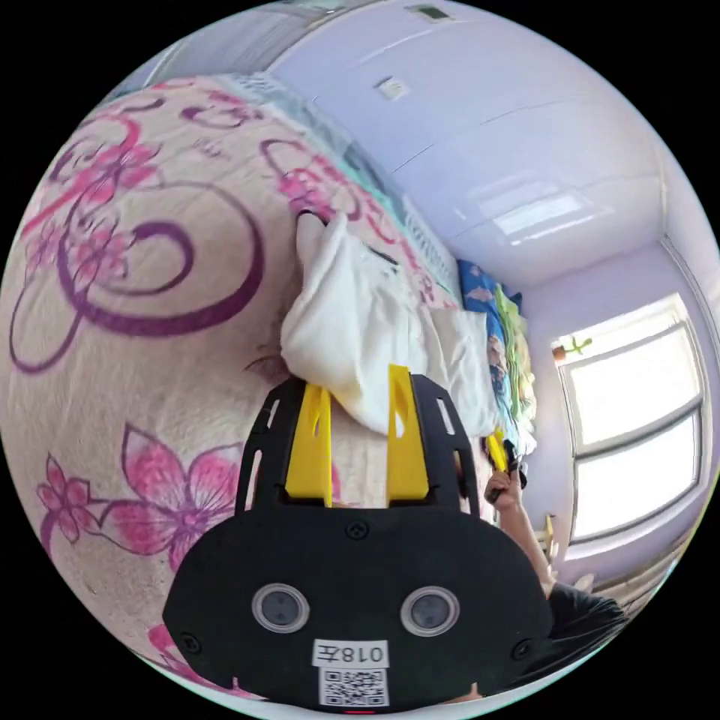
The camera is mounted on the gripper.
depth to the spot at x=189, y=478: 10 centimeters
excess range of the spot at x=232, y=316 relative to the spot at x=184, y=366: 4 centimeters
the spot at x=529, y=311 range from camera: 128 centimeters
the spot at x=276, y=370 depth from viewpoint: 18 centimeters
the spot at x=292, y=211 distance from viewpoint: 24 centimeters
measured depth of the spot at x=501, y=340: 89 centimeters
